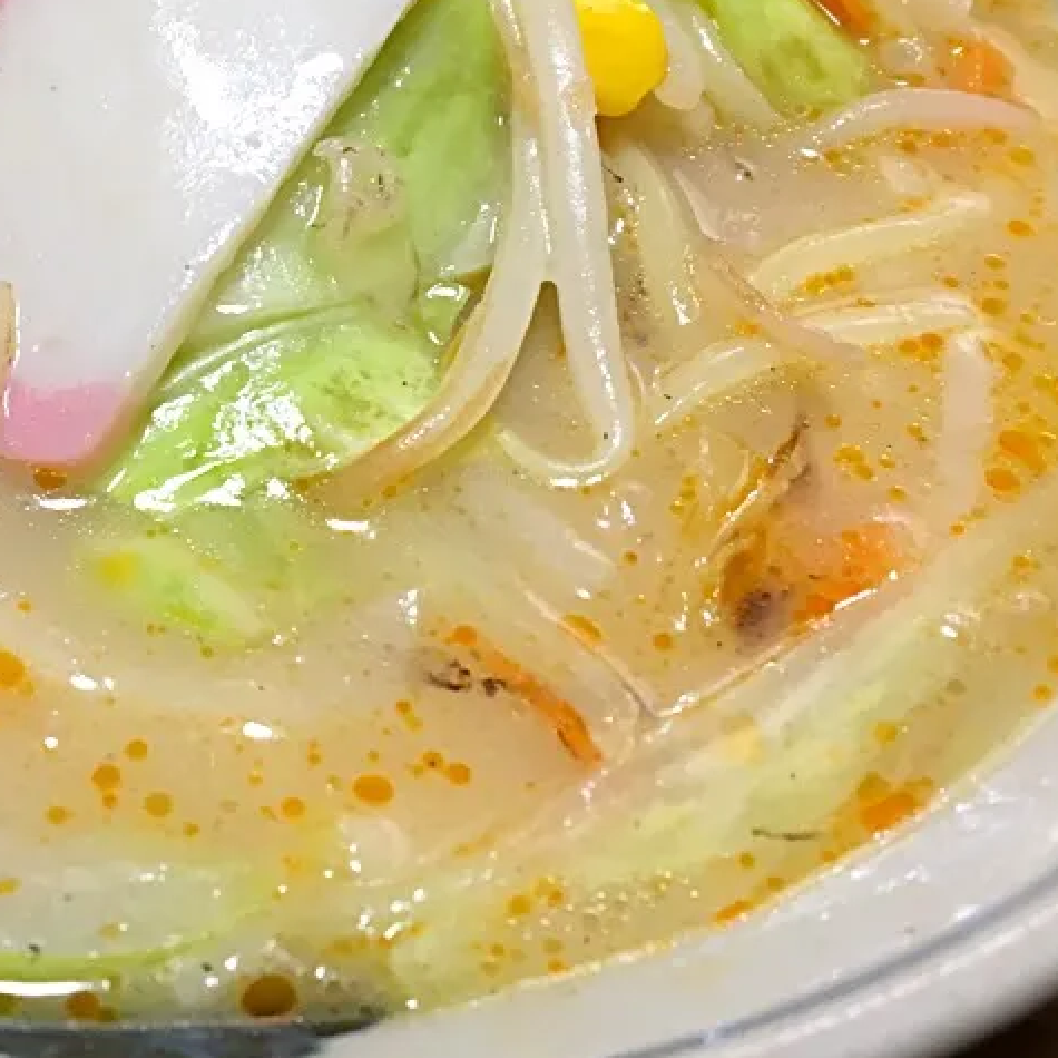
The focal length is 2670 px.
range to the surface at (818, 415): 240 mm
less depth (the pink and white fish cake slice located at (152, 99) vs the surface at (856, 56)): the pink and white fish cake slice located at (152, 99)
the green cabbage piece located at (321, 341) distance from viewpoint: 233 mm
